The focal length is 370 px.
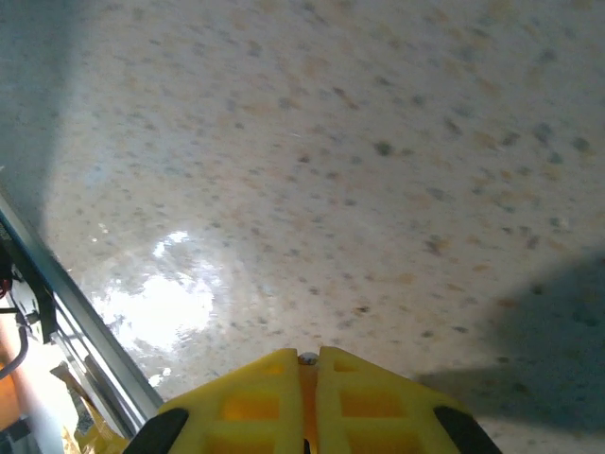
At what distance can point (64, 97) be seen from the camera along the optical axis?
184 mm

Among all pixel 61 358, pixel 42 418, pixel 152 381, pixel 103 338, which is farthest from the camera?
pixel 42 418

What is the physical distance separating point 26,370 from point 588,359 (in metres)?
0.635

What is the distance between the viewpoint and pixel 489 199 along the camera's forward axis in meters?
0.071

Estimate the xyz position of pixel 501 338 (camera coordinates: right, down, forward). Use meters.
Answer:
(0.042, 0.023, 0.077)

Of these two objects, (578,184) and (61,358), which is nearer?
(578,184)

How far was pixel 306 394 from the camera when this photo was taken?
7.2 centimetres

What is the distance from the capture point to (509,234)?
0.071m

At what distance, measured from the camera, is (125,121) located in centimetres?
15.2

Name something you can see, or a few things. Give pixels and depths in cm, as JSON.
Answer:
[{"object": "tiny silvery-white nub", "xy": [307, 357], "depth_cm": 8.3}]

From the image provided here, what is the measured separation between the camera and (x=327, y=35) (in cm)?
8.4

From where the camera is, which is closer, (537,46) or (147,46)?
(537,46)

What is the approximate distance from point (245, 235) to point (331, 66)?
5.9 cm

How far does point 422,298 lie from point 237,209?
0.211ft

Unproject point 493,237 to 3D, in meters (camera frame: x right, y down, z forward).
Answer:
(0.038, 0.001, 0.073)

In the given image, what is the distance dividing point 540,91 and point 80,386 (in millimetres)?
348

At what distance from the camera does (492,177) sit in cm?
7.0

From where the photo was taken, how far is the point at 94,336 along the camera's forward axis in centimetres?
27.1
